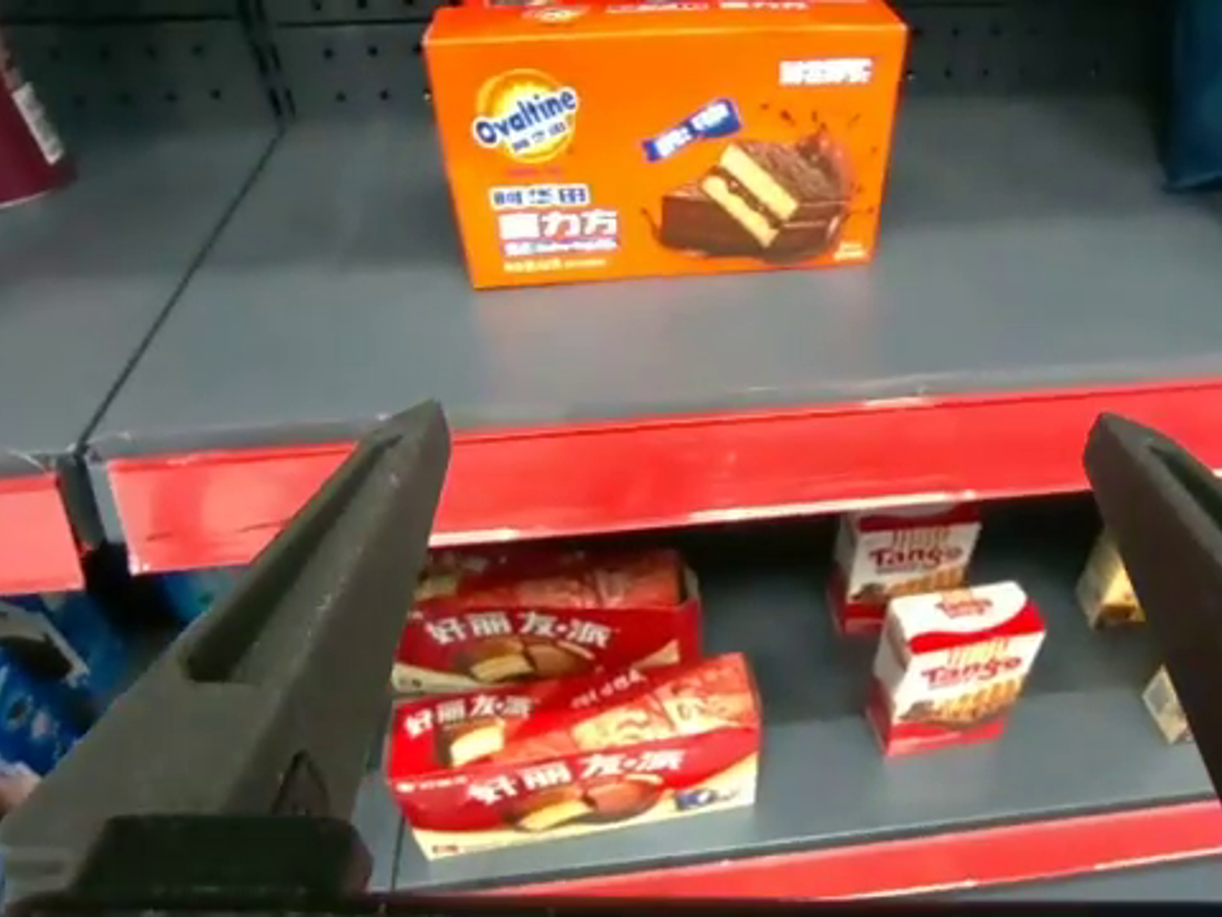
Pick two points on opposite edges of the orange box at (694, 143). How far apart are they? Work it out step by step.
True size: about 17.8 cm
Endpoints: (441, 143), (889, 143)
Apparent size = 889 - 441 = 448 px
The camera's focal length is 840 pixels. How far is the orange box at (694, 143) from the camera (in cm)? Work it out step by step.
Depth = focal length * true size / apparent size = 840 * 17.8 / 448 = 33.4 cm
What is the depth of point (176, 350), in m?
0.33
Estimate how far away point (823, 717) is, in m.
0.67
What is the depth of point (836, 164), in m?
0.34
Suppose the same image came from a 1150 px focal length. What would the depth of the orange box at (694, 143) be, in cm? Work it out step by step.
Depth = focal length * true size / apparent size = 1150 * 17.8 / 448 = 45.7 cm
